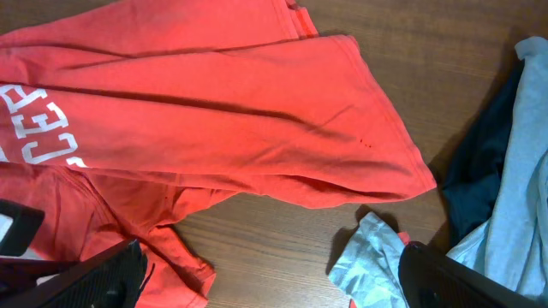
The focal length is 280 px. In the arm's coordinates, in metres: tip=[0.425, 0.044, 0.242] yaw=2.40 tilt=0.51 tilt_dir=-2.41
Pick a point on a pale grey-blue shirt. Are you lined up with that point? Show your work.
Pale grey-blue shirt: pixel (368, 256)
Where the gripper would land: (261, 196)
Offset right in the picture ≈ 0.125 m
Offset up in the picture ≈ -0.067 m
Picture right, in the arm's axes = (cos(yaw), sin(yaw)) = (cos(2.40), sin(2.40)) = (-0.737, 0.675)
Picture up, in the arm's axes = (-sin(yaw), cos(yaw)) = (-0.675, -0.737)
Move = offset right * picture right + offset up * picture up = 0.125 * (-0.737, 0.675) + (-0.067) * (-0.675, -0.737) = (-0.047, 0.134) m
New position = tip + move = (0.425, 0.044) + (-0.047, 0.134) = (0.378, 0.178) m
Length of the move = sqrt((-0.047)^2 + 0.134^2) = 0.142 m
Lined up (within 0.02 m)? 0.142 >= 0.02, so no
